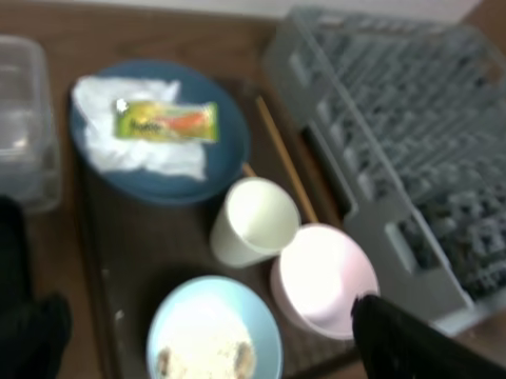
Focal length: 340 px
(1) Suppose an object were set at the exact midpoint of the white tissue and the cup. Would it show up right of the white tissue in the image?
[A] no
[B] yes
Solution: [B]
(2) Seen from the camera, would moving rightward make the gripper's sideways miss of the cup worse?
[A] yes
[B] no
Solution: [B]
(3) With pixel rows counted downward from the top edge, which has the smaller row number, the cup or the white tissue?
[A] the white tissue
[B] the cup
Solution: [A]
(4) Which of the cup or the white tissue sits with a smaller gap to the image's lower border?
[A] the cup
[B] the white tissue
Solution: [A]
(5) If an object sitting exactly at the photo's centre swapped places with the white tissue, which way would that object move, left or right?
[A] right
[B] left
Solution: [B]
